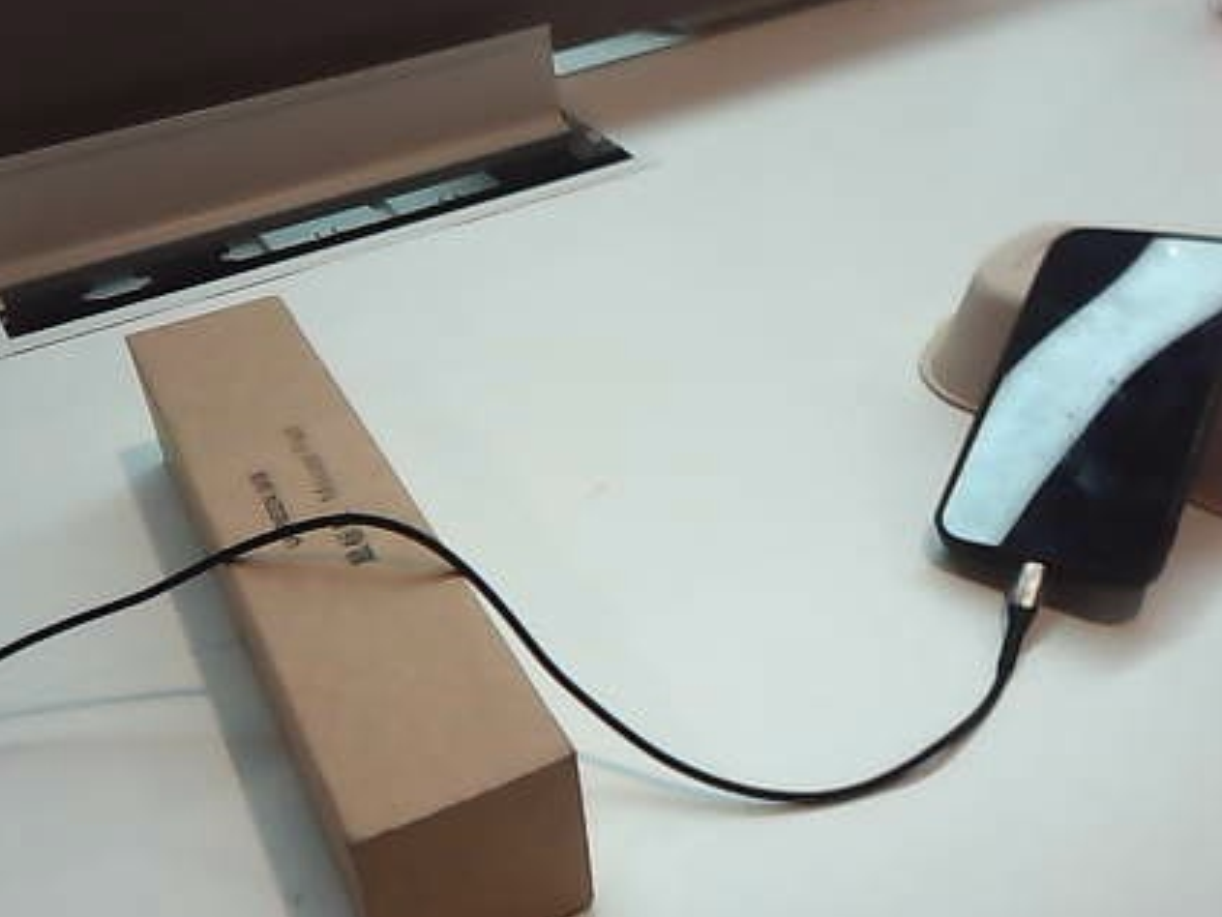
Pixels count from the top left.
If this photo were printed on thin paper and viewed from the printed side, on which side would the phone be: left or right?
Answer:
Right.
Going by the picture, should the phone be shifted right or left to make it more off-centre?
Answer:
Right.
